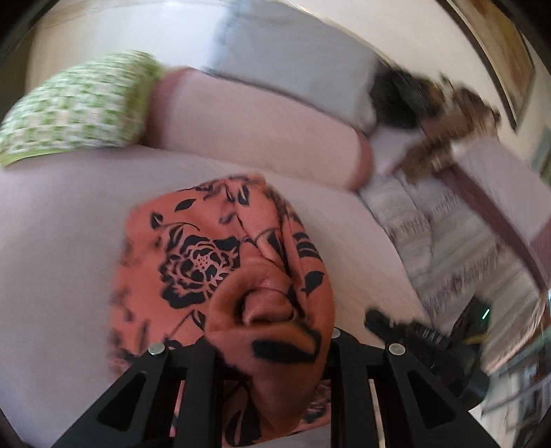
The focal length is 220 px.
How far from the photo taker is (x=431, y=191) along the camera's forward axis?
64.3cm

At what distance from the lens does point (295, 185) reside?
649 mm

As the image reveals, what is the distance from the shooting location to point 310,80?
624 millimetres

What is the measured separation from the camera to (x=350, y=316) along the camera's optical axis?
37.2 cm

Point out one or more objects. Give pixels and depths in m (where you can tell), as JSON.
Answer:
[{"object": "green-and-white patterned pillow", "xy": [75, 104]}, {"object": "pale bed", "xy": [57, 241]}, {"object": "striped fringed blanket", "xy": [450, 234], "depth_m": 0.526}, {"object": "grey pillow", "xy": [295, 55], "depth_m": 0.567}, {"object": "pink bolster", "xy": [253, 125], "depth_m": 0.584}]

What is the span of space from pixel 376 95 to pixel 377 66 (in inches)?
5.79

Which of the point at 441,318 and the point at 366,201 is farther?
the point at 366,201

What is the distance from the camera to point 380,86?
0.724 m

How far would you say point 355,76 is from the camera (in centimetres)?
64.4

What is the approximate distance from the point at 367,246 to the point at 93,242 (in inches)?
25.10

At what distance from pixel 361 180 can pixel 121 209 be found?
2.498ft

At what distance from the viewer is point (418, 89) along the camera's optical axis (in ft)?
2.036

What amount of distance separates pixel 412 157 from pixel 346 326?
0.682m

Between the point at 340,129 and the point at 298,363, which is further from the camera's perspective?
the point at 340,129

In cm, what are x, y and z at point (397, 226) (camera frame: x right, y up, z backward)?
(40.1, -0.3, -63.0)

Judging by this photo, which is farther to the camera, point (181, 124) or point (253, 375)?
point (181, 124)

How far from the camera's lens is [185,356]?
0.063 meters

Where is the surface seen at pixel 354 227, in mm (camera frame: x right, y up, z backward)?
(236, -8, -613)
